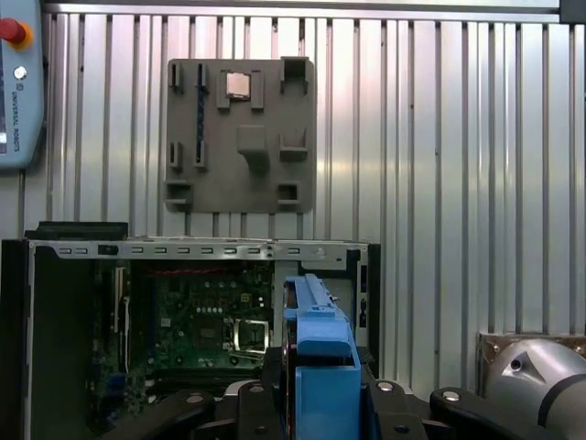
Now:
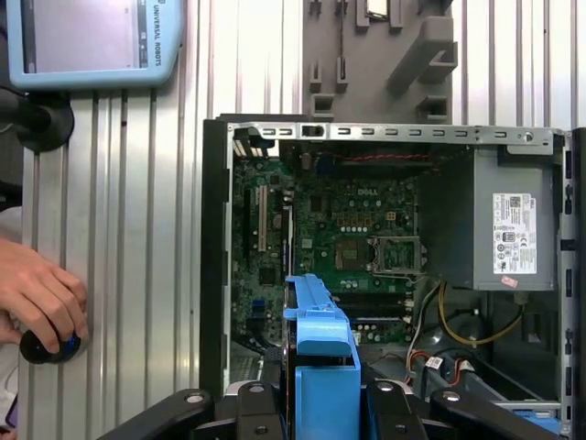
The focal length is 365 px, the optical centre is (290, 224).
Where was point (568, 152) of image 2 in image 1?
[363, 266]
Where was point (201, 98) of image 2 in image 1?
[69, 176]
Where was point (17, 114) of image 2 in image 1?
out of view
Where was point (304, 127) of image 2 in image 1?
[100, 246]
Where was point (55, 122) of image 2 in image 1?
out of view
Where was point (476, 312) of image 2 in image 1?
hidden
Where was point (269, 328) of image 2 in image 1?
[129, 404]
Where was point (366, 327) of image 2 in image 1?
hidden
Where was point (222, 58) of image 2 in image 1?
[89, 137]
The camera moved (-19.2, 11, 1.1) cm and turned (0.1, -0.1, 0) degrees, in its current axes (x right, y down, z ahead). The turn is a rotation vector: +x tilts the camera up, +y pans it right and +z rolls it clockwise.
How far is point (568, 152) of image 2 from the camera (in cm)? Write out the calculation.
In image 1: (363, 266)
Lens distortion: small
With the camera's turn undone = (363, 266) rotated by (-0.1, 0.1, 0) degrees = (364, 267)
Parallax in x = 364 − 568 = -204 px
Pixels from centre = 364 − 290 = 74 px
Depth = (focal length × move right − pixels from centre × move ahead) ÷ parallax = (365 × (-19.2) − 74 × 1.1) ÷ (-204) = (-7008 − 81.4) ÷ (-204) = -7089.4 ÷ (-204) = 34.8 cm
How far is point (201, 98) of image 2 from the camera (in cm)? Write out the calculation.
In image 1: (69, 176)
Lens distortion: small
With the camera's turn undone = (69, 176) rotated by (-0.1, 0.1, 0) degrees = (70, 177)
Parallax in x = 70 − 201 = -131 px
Pixels from centre = 70 − 290 = -220 px
Depth = (focal length × move right − pixels from centre × move ahead) ÷ parallax = (365 × (-19.2) − (-220) × 1.1) ÷ (-131) = (-7008 − (-242)) ÷ (-131) = -6766 ÷ (-131) = 51.6 cm
